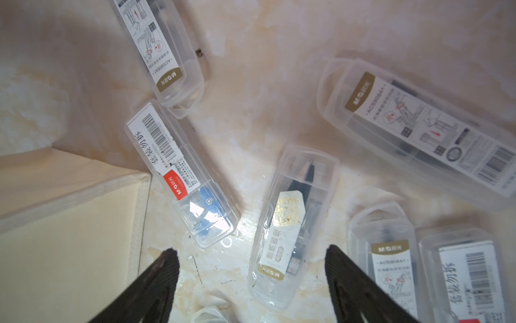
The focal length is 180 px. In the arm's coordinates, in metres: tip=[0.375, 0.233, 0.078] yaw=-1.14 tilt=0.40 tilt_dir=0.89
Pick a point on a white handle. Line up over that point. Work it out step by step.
White handle: pixel (391, 206)
Where the gripper would land: (266, 212)
Offset right in the image ≈ 0.096 m
Offset up in the image ≈ 0.010 m
Image right, in the arm's axes = (cos(yaw), sin(yaw)) = (cos(-1.14), sin(-1.14)) = (0.418, -0.909)
Image up, in the arm's axes = (-sin(yaw), cos(yaw)) = (0.909, 0.418)
Move = offset right · image right + offset up · image up = 0.096 · (0.418, -0.909) + 0.010 · (0.909, 0.418) = (0.049, -0.083) m
New position = tip + move = (0.375, 0.233) + (0.049, -0.083) = (0.424, 0.150) m
Distance to move = √(0.049² + (-0.083)²) = 0.096 m
Lined up already (within 0.02 m)? 0.096 ≥ 0.02, so no
